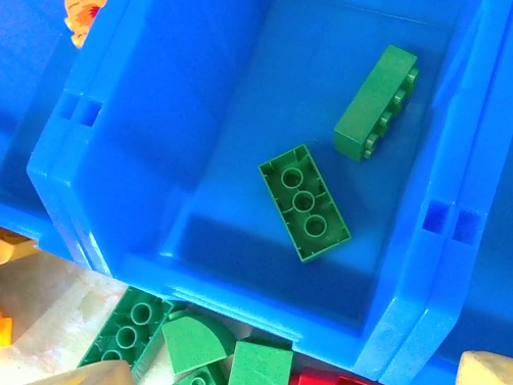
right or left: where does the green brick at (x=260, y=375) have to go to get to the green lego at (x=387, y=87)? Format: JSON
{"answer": "right"}

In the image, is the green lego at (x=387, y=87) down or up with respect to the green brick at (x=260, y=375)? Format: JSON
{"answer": "up"}

